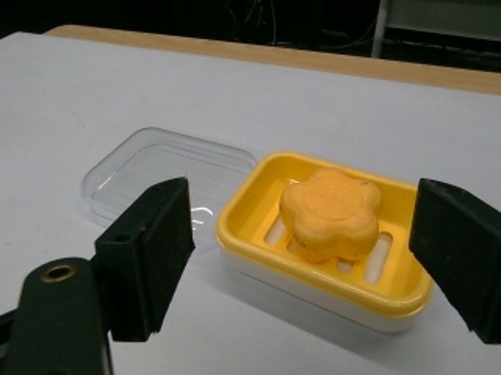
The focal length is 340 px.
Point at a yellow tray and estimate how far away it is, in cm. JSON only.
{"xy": [390, 299], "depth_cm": 17.1}
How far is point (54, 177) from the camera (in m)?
0.31
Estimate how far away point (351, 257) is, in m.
0.20
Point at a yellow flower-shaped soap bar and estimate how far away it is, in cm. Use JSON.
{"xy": [329, 205], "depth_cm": 20.3}
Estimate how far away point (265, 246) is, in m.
0.23
